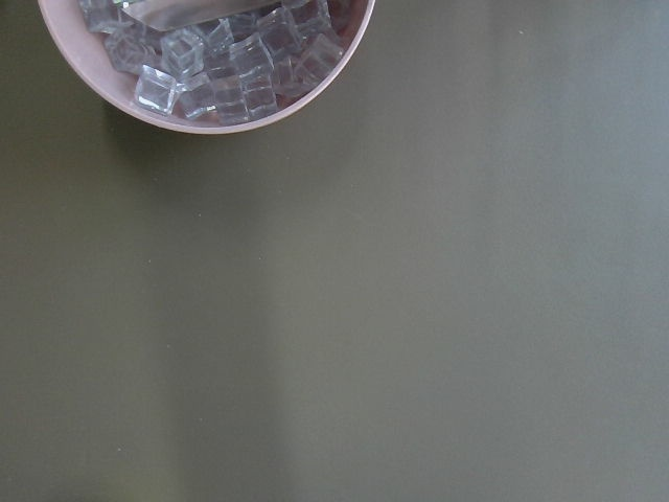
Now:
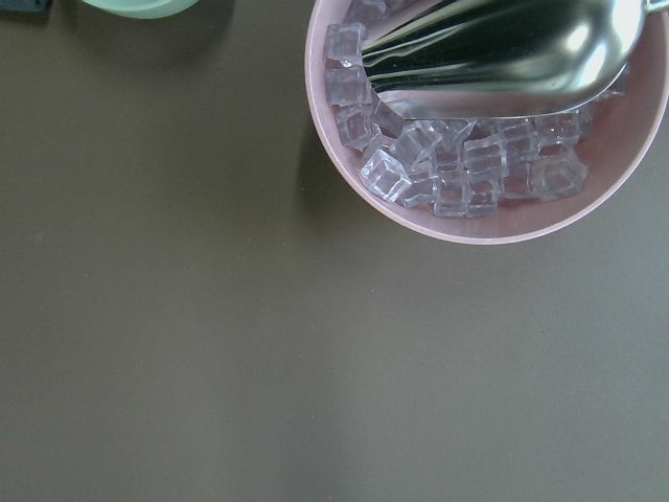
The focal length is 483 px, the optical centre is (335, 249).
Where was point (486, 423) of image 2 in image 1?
[334, 317]
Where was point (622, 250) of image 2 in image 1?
[425, 129]
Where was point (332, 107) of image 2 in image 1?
[99, 35]
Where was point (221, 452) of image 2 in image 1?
[91, 398]
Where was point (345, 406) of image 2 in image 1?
[199, 329]
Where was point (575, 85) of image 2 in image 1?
out of view
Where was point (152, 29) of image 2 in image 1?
out of view
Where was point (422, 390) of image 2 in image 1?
[268, 299]
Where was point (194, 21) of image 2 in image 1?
out of view
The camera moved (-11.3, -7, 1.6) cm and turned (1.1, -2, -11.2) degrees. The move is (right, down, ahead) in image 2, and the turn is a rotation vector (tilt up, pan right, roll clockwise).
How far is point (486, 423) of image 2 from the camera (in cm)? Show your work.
Same point in image 1: (334, 317)
Lens distortion: small
Corrected for the turn = (334, 317) rotated by (-1.1, 2, 11.2) degrees = (337, 327)
Shift in x = 337 - 486 = -149 px
Pixels from centre = 337 - 335 = 2 px
Depth = (focal length * move right - pixels from centre * move ahead) / shift = (483 * (-11.3) - 2 * 1.6) / (-149) = (-5457.9 - 3.2) / (-149) = -5461.1 / (-149) = 36.7 cm
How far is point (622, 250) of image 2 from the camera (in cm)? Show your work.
Same point in image 1: (425, 129)
Lens distortion: small
Corrected for the turn = (425, 129) rotated by (-1.1, 2, 11.2) degrees = (463, 159)
Shift in x = 463 - 622 = -159 px
Pixels from centre = 463 - 335 = 128 px
Depth = (focal length * move right - pixels from centre * move ahead) / shift = (483 * (-11.3) - 128 * 1.6) / (-159) = (-5457.9 - 204.8) / (-159) = -5662.7 / (-159) = 35.6 cm
